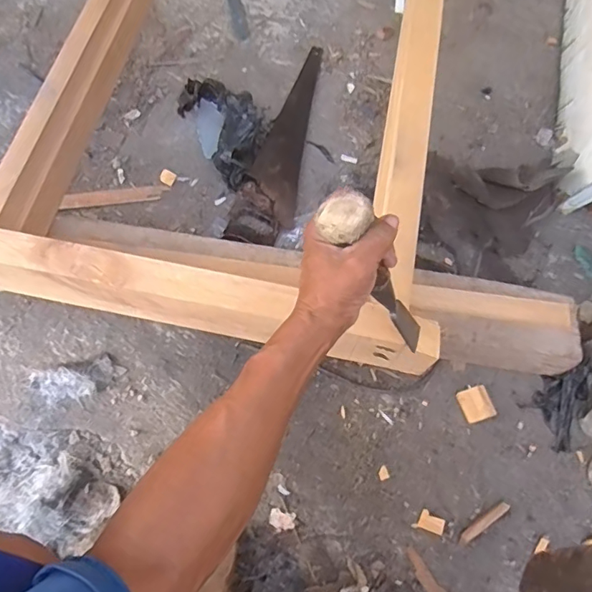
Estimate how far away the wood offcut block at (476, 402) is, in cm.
73.2
